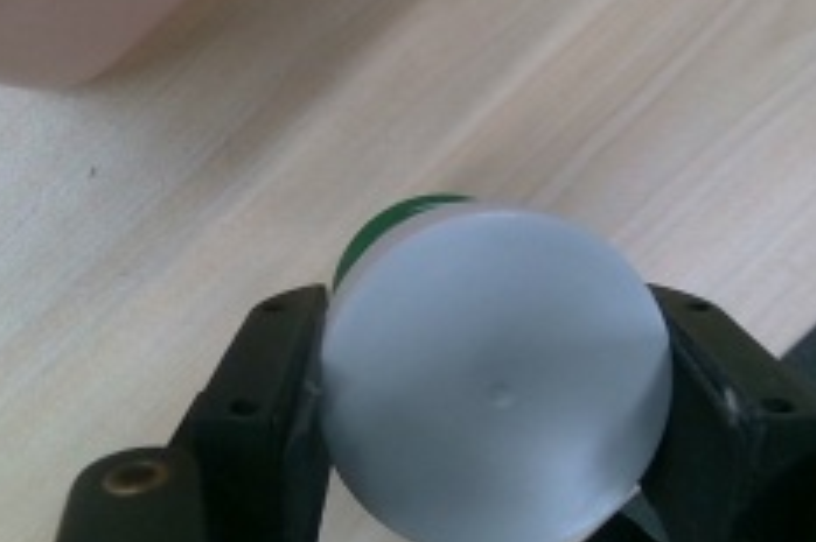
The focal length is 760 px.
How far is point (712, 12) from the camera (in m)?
0.195
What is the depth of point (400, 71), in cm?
18.4
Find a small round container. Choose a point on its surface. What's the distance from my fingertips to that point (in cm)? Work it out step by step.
Where the fingertips would meet: at (471, 348), depth ≈ 11.4 cm
Small round container: at (495, 337), depth ≈ 8.4 cm
Ahead = object depth − fingertip depth = 8.4 − 11.4 = -3.0 cm
Right of the fingertips ≈ 0.0 cm
Down from the fingertips ≈ -0.3 cm
Total distance = √(ahead² + right² + down²) = √((-3.0)² + 0.0² + (-0.3)²) = 3.0 cm
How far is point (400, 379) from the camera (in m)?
0.084
